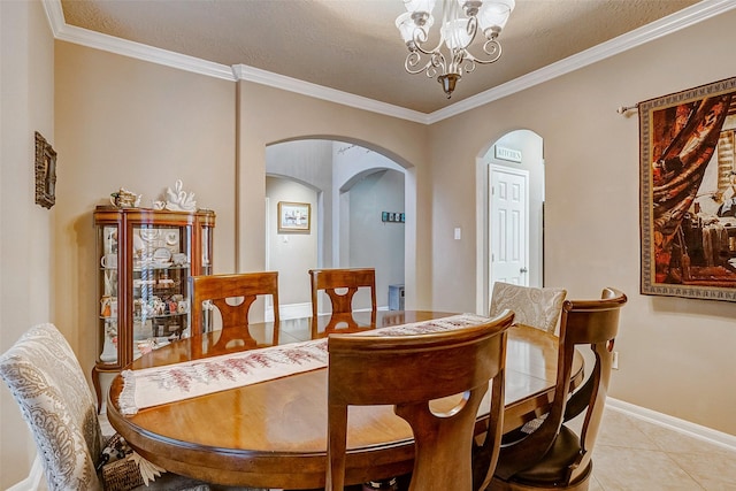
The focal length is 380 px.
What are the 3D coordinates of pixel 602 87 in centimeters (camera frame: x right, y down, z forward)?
(173, -116, 282)

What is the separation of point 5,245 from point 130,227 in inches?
30.5

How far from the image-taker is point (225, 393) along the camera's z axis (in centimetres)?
112

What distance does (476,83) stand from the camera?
11.1 ft

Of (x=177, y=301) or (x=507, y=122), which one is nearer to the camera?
(x=177, y=301)

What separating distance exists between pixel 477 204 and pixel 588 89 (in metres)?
1.35

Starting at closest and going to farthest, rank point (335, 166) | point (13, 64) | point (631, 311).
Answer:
point (13, 64)
point (631, 311)
point (335, 166)

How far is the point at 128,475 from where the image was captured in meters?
1.06

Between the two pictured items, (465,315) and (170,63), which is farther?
(170,63)

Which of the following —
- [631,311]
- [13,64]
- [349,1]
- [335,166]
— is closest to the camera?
[13,64]

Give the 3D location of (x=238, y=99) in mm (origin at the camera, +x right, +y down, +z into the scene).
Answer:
(-1070, -1208, 3164)

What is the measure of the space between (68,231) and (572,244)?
365 centimetres

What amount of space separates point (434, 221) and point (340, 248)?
7.96ft

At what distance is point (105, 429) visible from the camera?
2.46 m

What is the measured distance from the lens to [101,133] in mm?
2684

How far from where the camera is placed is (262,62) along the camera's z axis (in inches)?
119

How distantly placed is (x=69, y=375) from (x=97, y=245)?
184 cm

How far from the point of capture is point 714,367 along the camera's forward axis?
227 cm

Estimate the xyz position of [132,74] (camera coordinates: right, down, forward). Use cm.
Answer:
(-171, -125, 279)

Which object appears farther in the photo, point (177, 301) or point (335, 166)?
point (335, 166)

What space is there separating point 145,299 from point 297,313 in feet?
13.6

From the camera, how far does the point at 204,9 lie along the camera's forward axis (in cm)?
232

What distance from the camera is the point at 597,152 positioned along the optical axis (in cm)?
284
